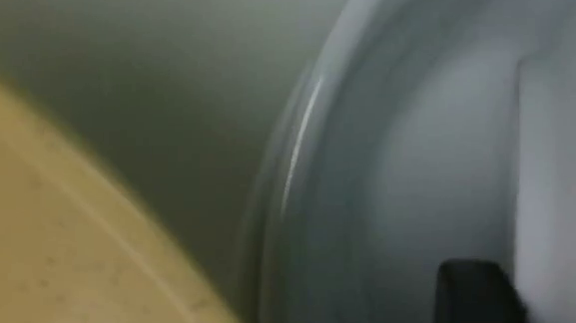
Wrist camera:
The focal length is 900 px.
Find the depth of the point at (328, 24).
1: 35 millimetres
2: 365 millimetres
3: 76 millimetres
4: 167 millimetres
4: 167 millimetres
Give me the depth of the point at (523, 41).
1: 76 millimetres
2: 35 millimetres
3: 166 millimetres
3: 166 millimetres
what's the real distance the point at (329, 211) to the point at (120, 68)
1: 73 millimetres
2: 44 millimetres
2: 44 millimetres
